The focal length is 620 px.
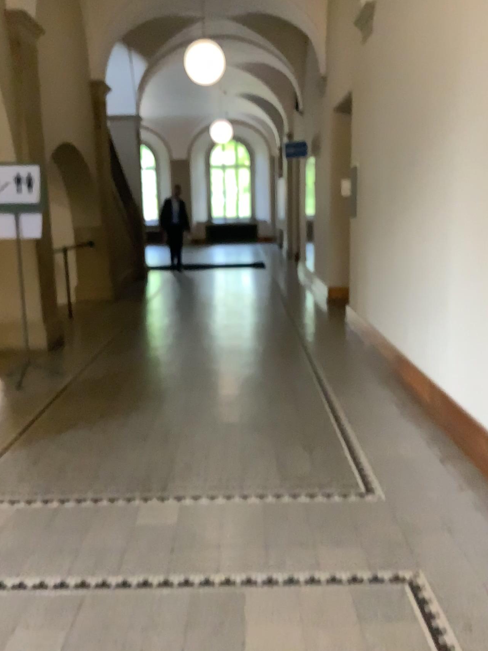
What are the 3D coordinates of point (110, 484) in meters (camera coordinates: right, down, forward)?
(-0.72, 0.86, 3.37)

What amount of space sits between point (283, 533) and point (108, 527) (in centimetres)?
81

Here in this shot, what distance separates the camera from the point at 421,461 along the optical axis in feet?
12.1

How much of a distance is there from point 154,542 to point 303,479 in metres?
0.99

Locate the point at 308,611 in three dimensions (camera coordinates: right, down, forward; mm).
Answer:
(237, 1043, 2301)

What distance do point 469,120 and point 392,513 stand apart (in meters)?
2.15

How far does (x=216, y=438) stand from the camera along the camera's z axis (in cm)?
406

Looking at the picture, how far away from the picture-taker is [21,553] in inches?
106

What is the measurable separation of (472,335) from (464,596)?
62.1 inches

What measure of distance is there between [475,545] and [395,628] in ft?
2.47

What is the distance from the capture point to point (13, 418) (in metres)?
4.44

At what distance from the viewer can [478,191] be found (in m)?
3.38

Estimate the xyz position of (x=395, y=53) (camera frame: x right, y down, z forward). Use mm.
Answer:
(1202, -2157, 4956)

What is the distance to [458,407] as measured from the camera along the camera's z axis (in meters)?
3.74

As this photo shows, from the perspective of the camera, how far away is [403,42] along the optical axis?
471cm

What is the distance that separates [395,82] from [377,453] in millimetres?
2963

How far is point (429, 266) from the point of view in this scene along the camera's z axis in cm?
423

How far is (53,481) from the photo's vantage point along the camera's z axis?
3.42 m
